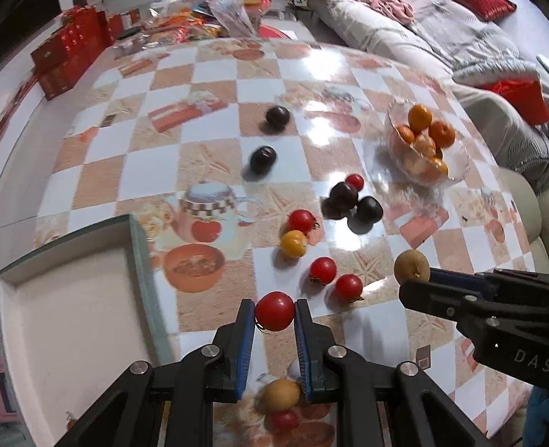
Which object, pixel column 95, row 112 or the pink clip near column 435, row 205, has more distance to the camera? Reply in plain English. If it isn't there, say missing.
missing
Where in the image can you see the checked table? If it isn't there, say missing.
column 211, row 145
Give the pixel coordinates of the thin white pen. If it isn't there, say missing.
missing
Where in the image do you see a red tomato, and how far from the camera (in cm)? If it isn't there, say missing.
column 274, row 311, 10.8 cm
